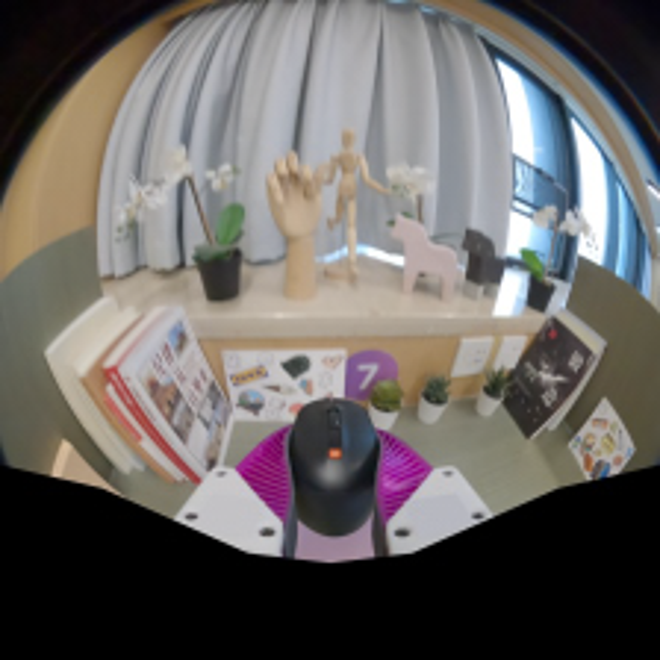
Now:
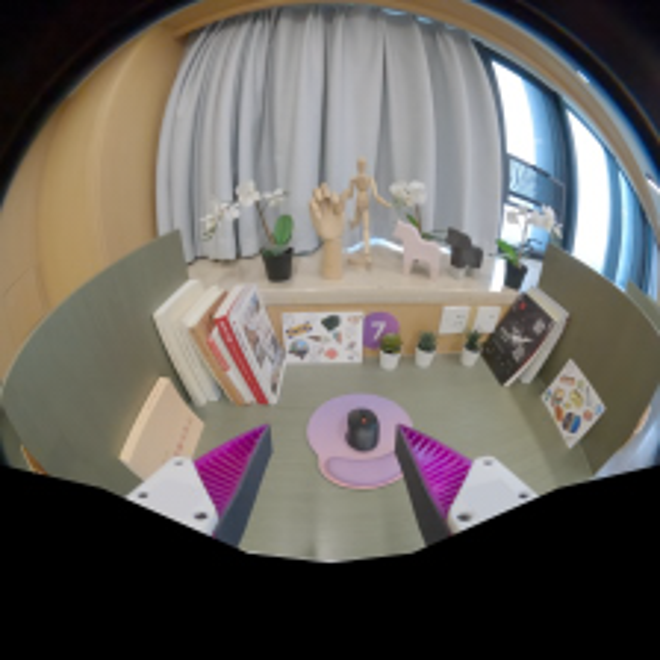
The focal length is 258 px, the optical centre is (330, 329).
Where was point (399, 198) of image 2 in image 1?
[399, 184]
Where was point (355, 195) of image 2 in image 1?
[336, 180]
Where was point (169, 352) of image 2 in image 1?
[70, 404]
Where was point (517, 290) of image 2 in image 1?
[543, 313]
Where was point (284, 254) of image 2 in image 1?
[226, 259]
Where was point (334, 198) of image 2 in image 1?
[305, 174]
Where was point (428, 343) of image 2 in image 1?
[439, 393]
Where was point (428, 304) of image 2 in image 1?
[440, 337]
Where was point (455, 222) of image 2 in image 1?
[460, 227]
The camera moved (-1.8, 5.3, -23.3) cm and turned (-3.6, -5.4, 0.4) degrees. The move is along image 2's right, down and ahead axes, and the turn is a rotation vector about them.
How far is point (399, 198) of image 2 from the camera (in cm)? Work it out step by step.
In image 1: (399, 184)
Lens distortion: too large to triangulate
Depth ≈ 64.9 cm
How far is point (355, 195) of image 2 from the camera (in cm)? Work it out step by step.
In image 1: (336, 180)
Lens distortion: too large to triangulate
Depth ≈ 68.0 cm
